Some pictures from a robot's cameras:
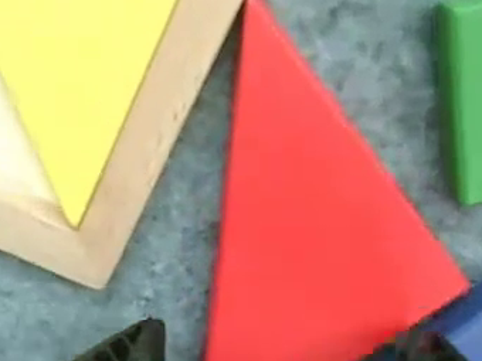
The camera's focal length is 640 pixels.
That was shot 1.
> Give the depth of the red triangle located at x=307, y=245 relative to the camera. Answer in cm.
11.8
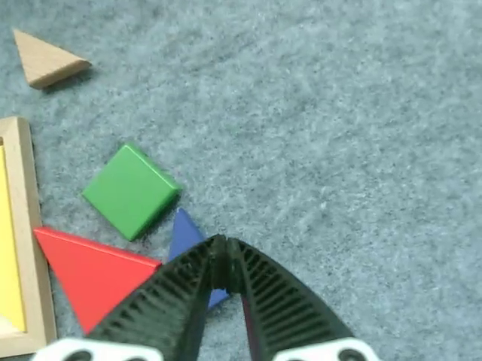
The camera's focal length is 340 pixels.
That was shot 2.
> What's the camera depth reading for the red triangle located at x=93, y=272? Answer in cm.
16.5
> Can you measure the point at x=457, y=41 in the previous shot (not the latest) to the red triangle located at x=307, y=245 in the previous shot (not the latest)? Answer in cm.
4.3
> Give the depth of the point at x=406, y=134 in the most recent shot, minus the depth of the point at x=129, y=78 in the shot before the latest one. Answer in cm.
5.2
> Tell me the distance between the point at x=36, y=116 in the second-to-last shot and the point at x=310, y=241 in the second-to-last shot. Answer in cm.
5.4
